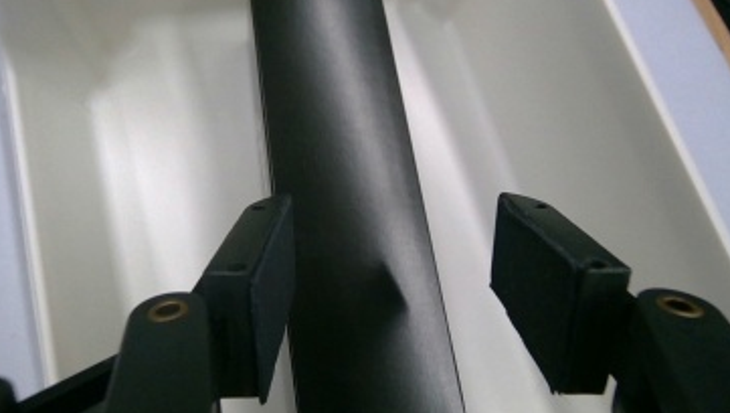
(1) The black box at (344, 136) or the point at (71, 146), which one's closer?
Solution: Pretty sure it's the black box at (344, 136).
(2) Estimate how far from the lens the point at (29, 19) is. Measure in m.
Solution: 0.139 m.
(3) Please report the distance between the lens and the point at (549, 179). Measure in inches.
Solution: About 7.9 in from the camera.
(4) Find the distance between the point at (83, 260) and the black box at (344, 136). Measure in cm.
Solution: Close to 10.4 cm.
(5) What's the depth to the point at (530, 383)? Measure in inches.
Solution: It's roughly 7.9 in from the lens.
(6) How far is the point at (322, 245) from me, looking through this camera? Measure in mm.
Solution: The camera is 116 mm from the point at (322, 245).
